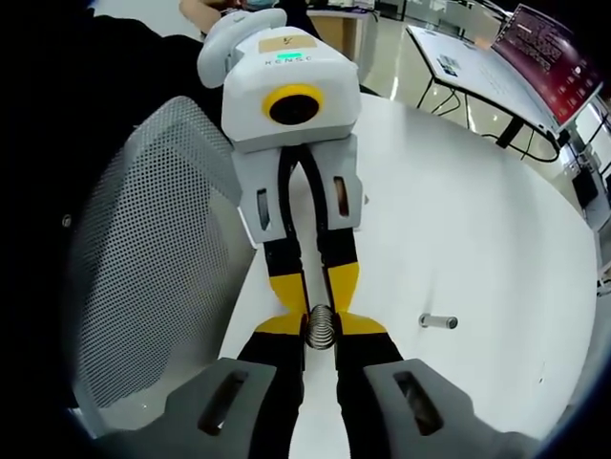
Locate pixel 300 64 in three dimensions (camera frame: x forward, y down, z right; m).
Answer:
(0.061, -0.063, -0.005)

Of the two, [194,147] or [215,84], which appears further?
[194,147]

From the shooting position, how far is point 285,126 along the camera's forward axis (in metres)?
0.096

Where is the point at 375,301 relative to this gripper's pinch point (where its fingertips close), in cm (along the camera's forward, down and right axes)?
(7.2, 2.0, 6.2)

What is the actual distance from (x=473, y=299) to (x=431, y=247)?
9.5 cm

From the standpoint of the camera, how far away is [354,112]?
9.4 cm

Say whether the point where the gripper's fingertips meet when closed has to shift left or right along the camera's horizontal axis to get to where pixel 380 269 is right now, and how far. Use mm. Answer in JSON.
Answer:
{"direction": "right", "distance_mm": 70}

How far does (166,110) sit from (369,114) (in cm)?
31.7

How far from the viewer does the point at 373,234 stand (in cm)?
22.8

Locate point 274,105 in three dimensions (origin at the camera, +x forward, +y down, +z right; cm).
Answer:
(7.5, -5.1, -1.7)

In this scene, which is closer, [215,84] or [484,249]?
[215,84]

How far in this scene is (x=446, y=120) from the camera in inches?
12.24

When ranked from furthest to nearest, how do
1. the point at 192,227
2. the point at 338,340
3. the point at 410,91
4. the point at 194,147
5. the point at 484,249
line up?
the point at 410,91
the point at 484,249
the point at 192,227
the point at 194,147
the point at 338,340

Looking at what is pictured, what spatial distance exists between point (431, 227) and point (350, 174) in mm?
165

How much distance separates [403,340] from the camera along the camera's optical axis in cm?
17.8

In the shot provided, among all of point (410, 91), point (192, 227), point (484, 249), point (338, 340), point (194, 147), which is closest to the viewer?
point (338, 340)

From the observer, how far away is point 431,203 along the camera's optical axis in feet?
0.787

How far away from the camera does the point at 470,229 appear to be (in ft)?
0.727

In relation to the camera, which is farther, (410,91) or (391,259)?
(410,91)

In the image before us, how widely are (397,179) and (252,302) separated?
9.48 inches

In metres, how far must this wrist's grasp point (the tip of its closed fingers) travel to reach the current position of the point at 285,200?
0.081

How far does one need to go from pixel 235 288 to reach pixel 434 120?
45.9 centimetres

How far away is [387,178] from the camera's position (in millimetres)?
258

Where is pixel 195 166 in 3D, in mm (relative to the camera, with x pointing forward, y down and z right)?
(167, -56, -116)

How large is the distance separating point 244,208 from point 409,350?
214 millimetres

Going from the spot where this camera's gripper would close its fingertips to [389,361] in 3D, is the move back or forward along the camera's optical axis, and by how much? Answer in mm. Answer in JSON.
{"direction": "back", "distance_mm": 67}

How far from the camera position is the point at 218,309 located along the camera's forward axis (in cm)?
22.8
